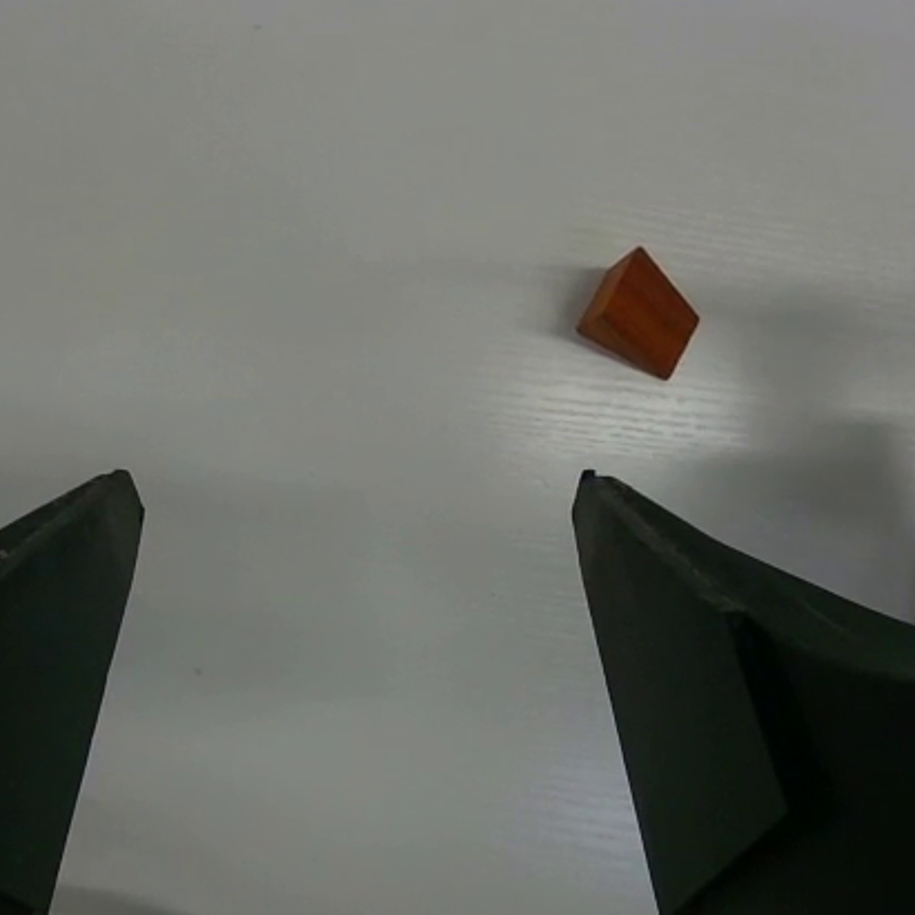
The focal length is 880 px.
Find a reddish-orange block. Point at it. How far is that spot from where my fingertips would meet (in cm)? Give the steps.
Where the fingertips would meet: at (351, 490), depth ≈ 14.9 cm
Reddish-orange block: at (637, 315), depth ≈ 32.0 cm
Ahead = object depth - fingertip depth = 32.0 - 14.9 = 17.1 cm
Right of the fingertips ≈ 9.7 cm
Down from the fingertips ≈ -4.3 cm
Distance = √(ahead² + right² + down²) = √(17.1² + 9.7² + (-4.3)²) = 20.1 cm
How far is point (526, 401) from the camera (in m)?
0.343
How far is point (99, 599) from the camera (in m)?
0.127
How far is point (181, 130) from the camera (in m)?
0.350
